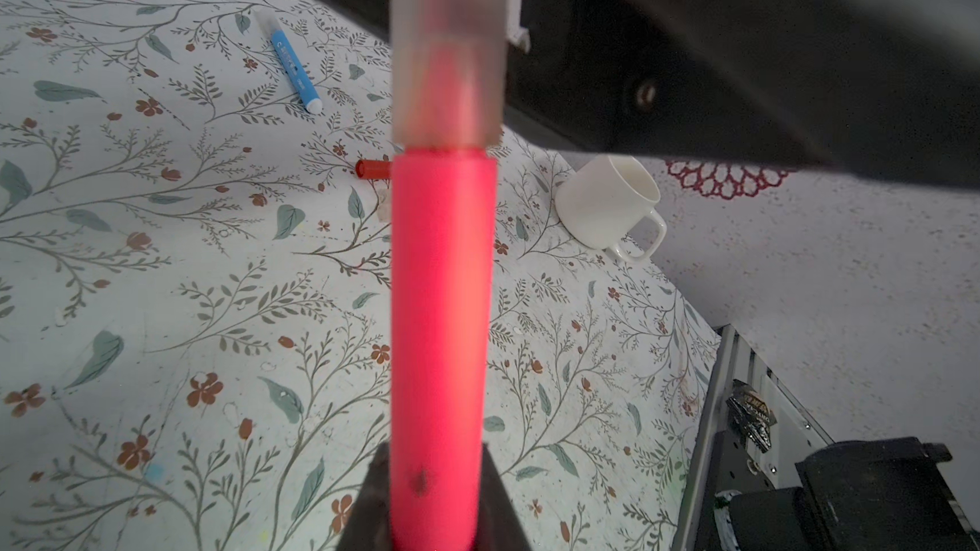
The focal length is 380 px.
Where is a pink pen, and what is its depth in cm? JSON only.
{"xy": [438, 457], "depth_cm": 5.8}
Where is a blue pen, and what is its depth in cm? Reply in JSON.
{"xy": [270, 25], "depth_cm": 40.5}
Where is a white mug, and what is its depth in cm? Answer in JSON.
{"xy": [609, 194], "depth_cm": 42.9}
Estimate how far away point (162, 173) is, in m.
0.258
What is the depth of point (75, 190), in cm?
22.6
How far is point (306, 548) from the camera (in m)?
0.190
